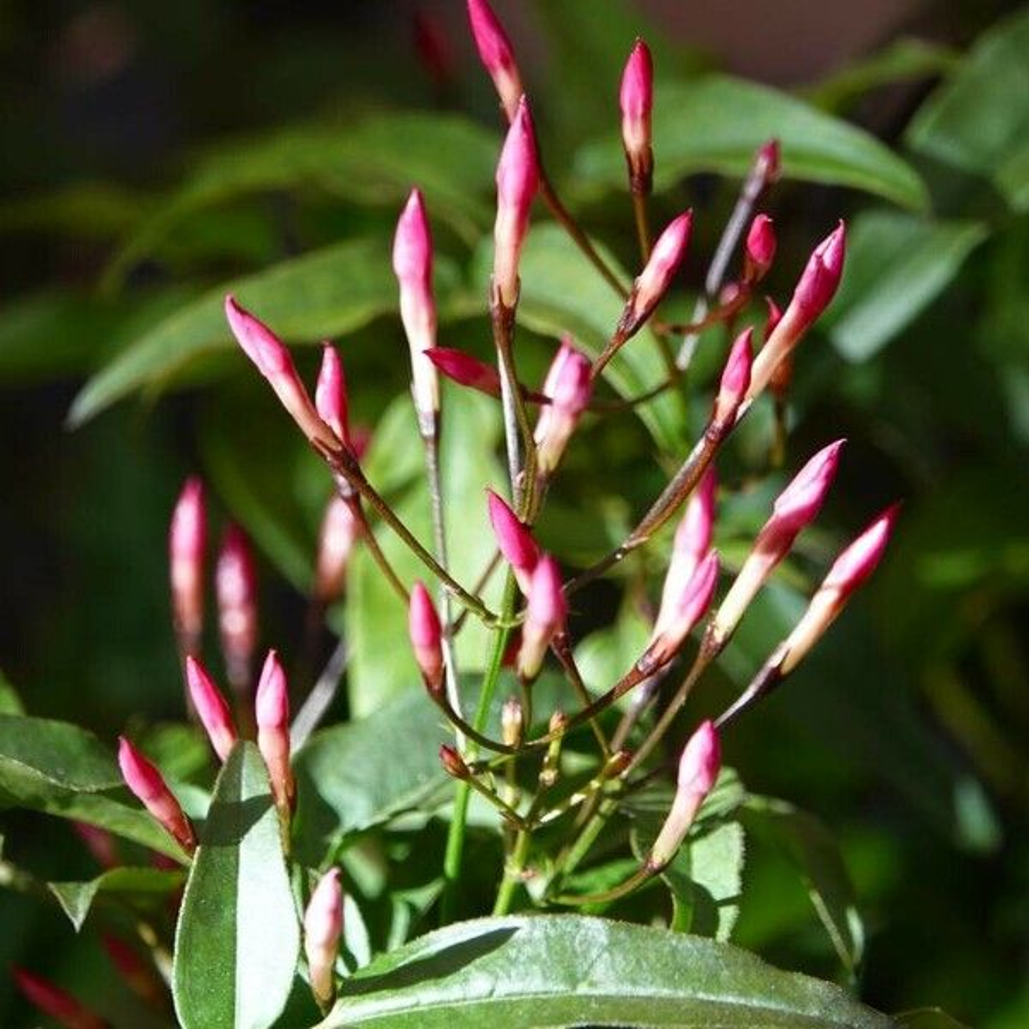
I need the actual distance from the slender flower tube at (417, 302) to the magenta bud at (513, 201), not the on-screen one. I need it in millimetres. Answer: About 13 millimetres
I want to know how far the magenta bud at (513, 201) is from the camera. I need it in millimetres. Answer: About 217 millimetres
Estimate depth: the slender flower tube at (417, 302). I need it in millimetres. Answer: About 224 millimetres
Pixel (417, 757) — depth? I need it in millimetres. Answer: About 242 millimetres
